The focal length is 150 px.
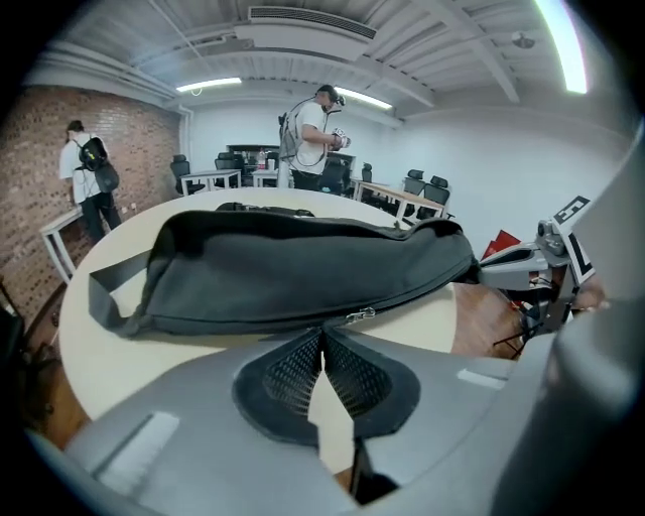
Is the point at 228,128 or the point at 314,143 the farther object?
the point at 228,128

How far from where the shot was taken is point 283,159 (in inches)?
45.49

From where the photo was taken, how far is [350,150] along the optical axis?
3.803 metres

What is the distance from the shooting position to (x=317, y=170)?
122.1 cm

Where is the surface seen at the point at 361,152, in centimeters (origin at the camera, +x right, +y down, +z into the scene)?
(110.2, -293.9, 385.2)

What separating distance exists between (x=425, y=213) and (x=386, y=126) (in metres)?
3.200

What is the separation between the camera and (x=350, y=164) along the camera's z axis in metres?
4.057

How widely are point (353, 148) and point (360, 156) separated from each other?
31.4 centimetres

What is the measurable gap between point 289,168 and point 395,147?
3.817 metres

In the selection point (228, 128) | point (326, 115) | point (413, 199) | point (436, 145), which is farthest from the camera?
point (228, 128)

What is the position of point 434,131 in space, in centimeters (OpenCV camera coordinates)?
(229.9, -253.3, 218.8)

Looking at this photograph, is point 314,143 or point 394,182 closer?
point 314,143

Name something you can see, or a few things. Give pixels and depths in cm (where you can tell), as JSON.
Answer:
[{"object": "metal slider", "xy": [362, 316]}, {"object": "bag", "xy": [303, 272]}, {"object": "table", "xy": [388, 190], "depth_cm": 180.6}]

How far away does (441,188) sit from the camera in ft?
7.290

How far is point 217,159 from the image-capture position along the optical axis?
2.918 meters

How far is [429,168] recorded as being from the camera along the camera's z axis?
8.406ft

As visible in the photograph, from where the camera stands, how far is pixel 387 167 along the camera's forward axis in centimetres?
383.3

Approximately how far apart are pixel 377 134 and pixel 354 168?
1235 mm
